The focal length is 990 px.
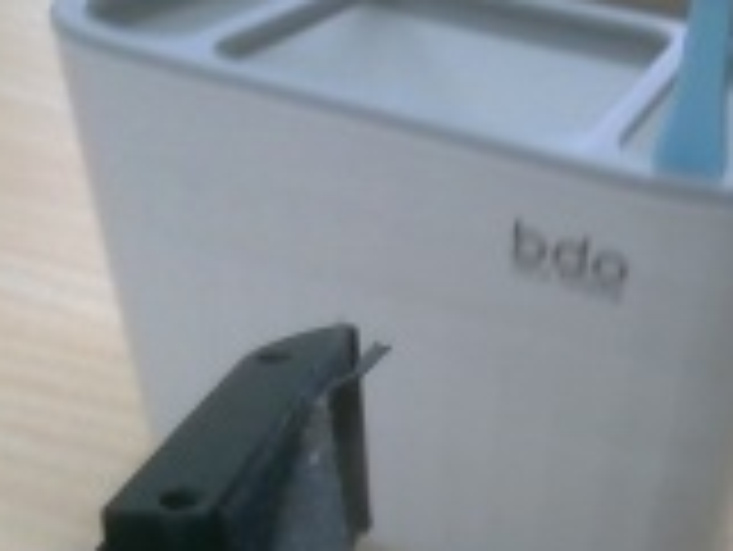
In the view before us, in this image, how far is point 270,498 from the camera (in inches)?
3.07

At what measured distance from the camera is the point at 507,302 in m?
0.18

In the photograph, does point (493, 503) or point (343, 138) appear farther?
point (493, 503)

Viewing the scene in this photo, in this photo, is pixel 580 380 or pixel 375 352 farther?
pixel 375 352

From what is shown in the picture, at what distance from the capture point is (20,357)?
304 mm

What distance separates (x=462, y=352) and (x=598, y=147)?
53mm

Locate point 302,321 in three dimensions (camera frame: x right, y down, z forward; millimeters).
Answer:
(-12, 9, 209)

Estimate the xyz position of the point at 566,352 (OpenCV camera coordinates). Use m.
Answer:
(0.036, 0.014, 0.175)

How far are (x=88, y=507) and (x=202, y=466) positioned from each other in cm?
19.0

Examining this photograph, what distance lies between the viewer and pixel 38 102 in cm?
45.2

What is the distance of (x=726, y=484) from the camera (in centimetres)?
18.5

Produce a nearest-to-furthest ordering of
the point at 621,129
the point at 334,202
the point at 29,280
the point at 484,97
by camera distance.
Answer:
the point at 621,129
the point at 334,202
the point at 484,97
the point at 29,280

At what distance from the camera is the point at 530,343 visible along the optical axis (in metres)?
0.18

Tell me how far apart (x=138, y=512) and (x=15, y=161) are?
35.9 centimetres

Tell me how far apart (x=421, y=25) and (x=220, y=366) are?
0.09 metres

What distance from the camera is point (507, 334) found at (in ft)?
0.59

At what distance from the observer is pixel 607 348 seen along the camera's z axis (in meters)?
0.17

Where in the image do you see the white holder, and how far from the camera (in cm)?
[457, 343], 18.9 cm
